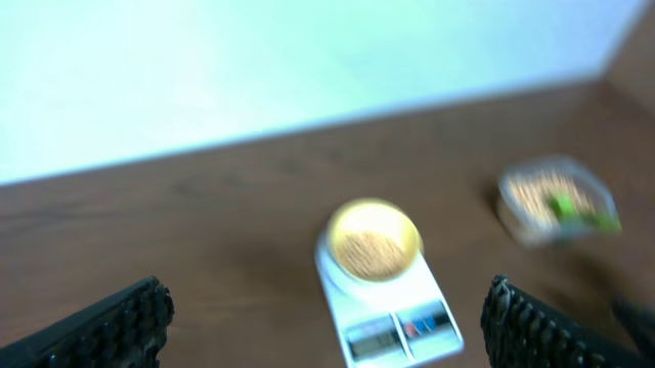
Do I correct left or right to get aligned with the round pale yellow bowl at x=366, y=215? Right
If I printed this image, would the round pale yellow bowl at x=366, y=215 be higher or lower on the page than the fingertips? Higher
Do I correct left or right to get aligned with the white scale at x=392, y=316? Right
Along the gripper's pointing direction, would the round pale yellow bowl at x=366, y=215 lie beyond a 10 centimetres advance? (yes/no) Yes
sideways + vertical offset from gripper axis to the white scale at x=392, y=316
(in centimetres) 8.2 centimetres right, then 27.7 centimetres down
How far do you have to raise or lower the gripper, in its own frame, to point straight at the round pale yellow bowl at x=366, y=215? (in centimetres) 18.0 centimetres down
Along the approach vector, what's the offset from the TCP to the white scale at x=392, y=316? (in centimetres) 24.6 centimetres
